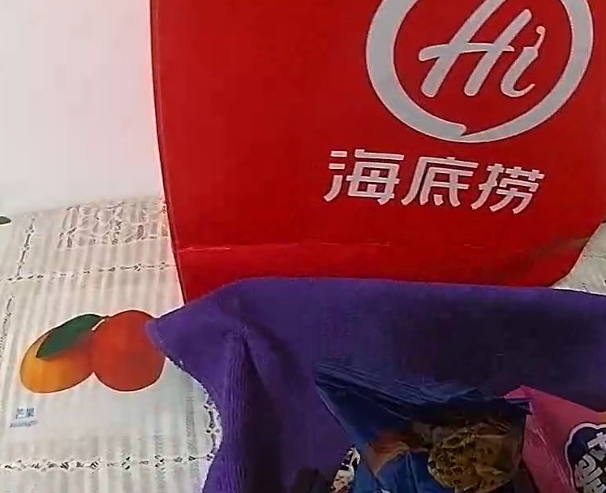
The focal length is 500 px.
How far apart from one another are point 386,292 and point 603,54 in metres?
0.144

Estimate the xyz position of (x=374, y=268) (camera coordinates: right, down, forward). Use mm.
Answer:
(35, 11, 241)

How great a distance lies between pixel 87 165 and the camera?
30.7 centimetres

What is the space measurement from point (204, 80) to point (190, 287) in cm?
10.7

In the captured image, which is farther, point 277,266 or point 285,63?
point 277,266

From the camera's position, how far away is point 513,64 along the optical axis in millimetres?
164

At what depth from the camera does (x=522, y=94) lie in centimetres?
17.4

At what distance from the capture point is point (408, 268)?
0.244 metres

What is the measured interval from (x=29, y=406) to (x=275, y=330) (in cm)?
13.1

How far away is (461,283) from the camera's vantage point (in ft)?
0.836

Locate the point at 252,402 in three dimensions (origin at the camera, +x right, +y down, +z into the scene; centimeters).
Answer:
(-2.1, 6.1, 19.2)

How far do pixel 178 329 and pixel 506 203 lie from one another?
156 millimetres

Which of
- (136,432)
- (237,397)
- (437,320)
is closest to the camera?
(237,397)

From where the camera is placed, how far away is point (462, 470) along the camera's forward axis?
3.68 inches

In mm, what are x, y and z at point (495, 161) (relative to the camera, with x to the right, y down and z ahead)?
(79, -38, 199)

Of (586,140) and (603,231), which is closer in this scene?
(586,140)

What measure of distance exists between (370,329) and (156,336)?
0.323ft

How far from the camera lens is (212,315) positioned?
20.9 centimetres

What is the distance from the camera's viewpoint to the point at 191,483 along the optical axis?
0.631 feet

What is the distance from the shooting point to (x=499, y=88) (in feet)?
0.562

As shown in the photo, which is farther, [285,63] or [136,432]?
[136,432]

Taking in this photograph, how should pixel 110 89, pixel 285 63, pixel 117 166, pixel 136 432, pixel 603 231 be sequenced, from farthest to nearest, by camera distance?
1. pixel 603 231
2. pixel 117 166
3. pixel 110 89
4. pixel 136 432
5. pixel 285 63

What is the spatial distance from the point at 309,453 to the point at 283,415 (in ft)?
0.065
